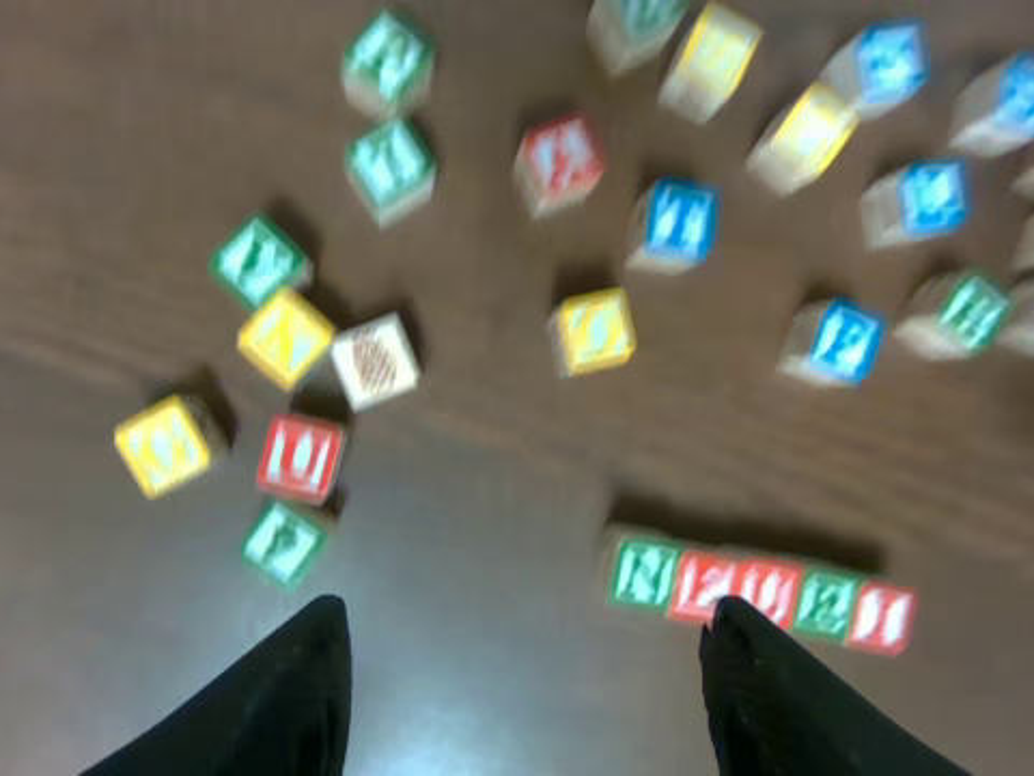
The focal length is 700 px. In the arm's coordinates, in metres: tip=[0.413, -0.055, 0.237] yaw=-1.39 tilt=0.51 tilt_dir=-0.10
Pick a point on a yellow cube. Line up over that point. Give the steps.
Yellow cube: at (591, 322)
Going straight down, the gripper lands at: (440, 472)
Error right in the picture: about 0.065 m
Error up in the picture: about 0.071 m
Picture right, in the arm's axes = (cos(yaw), sin(yaw)) = (cos(-1.39), sin(-1.39)) = (0.180, -0.984)
Picture up, in the arm's axes = (-sin(yaw), cos(yaw)) = (0.984, 0.180)
Move = error right * picture right + error up * picture up = 0.065 * (0.180, -0.984) + 0.071 * (0.984, 0.180) = (0.082, -0.051) m
Goal = tip + move = (0.413, -0.055) + (0.082, -0.051) = (0.495, -0.106) m
Distance to move = sqrt(0.082^2 + (-0.051)^2) = 0.097 m
Lined up to begin with (within 0.02 m)? 0.097 >= 0.02, so no
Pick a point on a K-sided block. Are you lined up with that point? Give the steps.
K-sided block: at (677, 208)
Going straight down, the gripper lands at: (440, 472)
Error right in the picture: about 0.105 m
Error up in the picture: about 0.124 m
Picture right, in the arm's axes = (cos(yaw), sin(yaw)) = (cos(-1.39), sin(-1.39)) = (0.180, -0.984)
Picture up, in the arm's axes = (-sin(yaw), cos(yaw)) = (0.984, 0.180)
Move = error right * picture right + error up * picture up = 0.105 * (0.180, -0.984) + 0.124 * (0.984, 0.180) = (0.141, -0.081) m
Goal = tip + move = (0.413, -0.055) + (0.141, -0.081) = (0.554, -0.136) m
Distance to move = sqrt(0.141^2 + (-0.081)^2) = 0.163 m
Lined up (within 0.02 m)? 0.163 >= 0.02, so no
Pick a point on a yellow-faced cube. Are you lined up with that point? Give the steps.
Yellow-faced cube: at (169, 440)
Going straight down, the gripper lands at: (440, 472)
Error right in the picture: about -0.115 m
Error up in the picture: about 0.016 m
Picture right, in the arm's axes = (cos(yaw), sin(yaw)) = (cos(-1.39), sin(-1.39)) = (0.180, -0.984)
Picture up, in the arm's axes = (-sin(yaw), cos(yaw)) = (0.984, 0.180)
Move = error right * picture right + error up * picture up = -0.115 * (0.180, -0.984) + 0.016 * (0.984, 0.180) = (-0.005, 0.116) m
Goal = tip + move = (0.413, -0.055) + (-0.005, 0.116) = (0.408, 0.061) m
Distance to move = sqrt((-0.005)^2 + 0.116^2) = 0.116 m
Lined up (within 0.02 m)? 0.116 >= 0.02, so no
